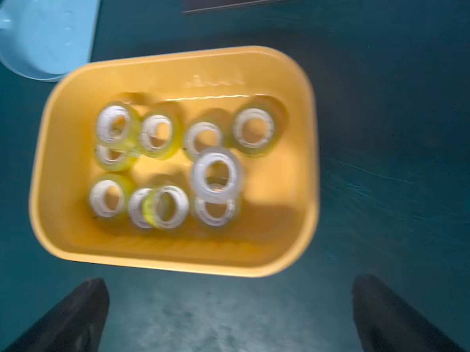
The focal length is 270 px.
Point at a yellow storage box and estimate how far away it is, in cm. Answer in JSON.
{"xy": [42, 185], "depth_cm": 24.5}
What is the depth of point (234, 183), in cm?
22.7
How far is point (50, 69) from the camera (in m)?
0.340
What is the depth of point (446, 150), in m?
0.230
